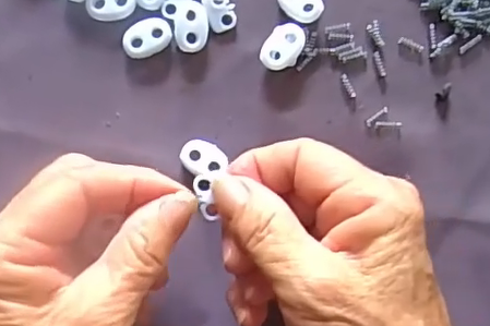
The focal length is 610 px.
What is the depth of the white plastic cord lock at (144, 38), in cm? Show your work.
Edges: (122, 38), (172, 38)
Physical size ≈ 2.3 cm
Apparent size = 172 − 122 = 50 px
Depth = focal length × physical size ÷ apparent size = 610 × 2.3 ÷ 50 = 28.1 cm
